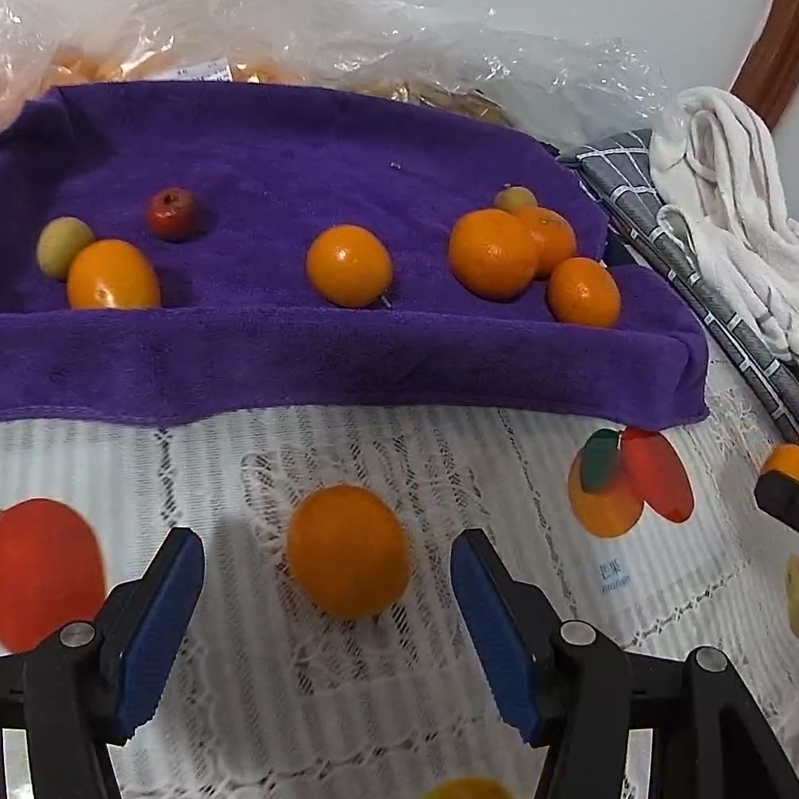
Would you mind estimating how wide the smooth orange seen at x=347, y=543 is? In mm, please. Tell me briefly.
My estimate is 35 millimetres.
Is the smooth orange seen at x=347, y=543 nearer the camera than the small orange seen at x=109, y=275, or is it the reverse? Tell me briefly.
It's the smooth orange.
Estimate depth: the dull yellow-green fruit seen at x=65, y=235. In mm, please. Tell me briefly.
About 159 millimetres from the camera.
